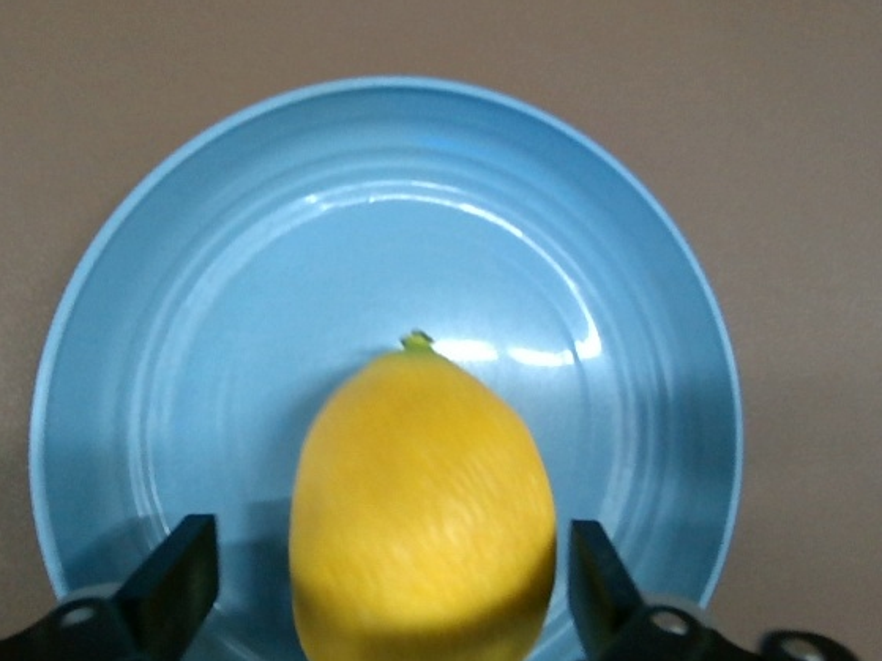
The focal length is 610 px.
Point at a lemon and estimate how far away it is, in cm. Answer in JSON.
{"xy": [422, 519], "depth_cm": 12.7}
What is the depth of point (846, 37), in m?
0.263
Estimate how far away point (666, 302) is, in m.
0.198
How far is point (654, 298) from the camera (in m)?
0.199
